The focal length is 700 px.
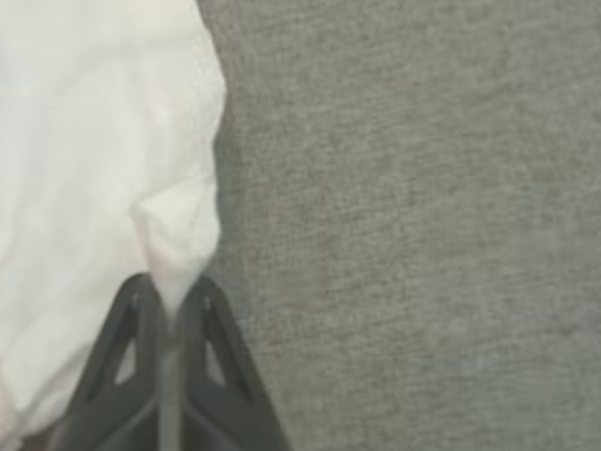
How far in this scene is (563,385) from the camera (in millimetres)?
137

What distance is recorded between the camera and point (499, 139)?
5.97 inches

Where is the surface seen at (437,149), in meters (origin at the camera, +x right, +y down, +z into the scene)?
(0.027, -0.015, 0.151)

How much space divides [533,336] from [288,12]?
0.09 metres

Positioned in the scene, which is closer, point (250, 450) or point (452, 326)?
point (250, 450)

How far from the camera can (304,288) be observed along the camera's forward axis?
0.463 ft

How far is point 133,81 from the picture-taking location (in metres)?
0.14

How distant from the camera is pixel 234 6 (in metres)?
0.16

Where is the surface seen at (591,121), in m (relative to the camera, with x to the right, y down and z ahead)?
(0.057, -0.021, 0.154)

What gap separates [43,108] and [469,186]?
86 mm

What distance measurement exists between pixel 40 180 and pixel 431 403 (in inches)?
3.28

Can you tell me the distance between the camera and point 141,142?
0.13 meters

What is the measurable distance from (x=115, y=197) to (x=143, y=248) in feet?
0.04

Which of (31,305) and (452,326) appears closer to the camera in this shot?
(31,305)

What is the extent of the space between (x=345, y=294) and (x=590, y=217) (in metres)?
0.05

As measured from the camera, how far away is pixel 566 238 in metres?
0.14

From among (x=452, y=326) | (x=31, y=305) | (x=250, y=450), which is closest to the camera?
(x=250, y=450)

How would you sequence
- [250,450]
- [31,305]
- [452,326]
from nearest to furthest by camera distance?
1. [250,450]
2. [31,305]
3. [452,326]

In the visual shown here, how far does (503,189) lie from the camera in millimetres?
148

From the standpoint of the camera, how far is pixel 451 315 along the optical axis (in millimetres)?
140

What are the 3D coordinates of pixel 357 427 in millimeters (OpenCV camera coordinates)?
(10, 37, 134)
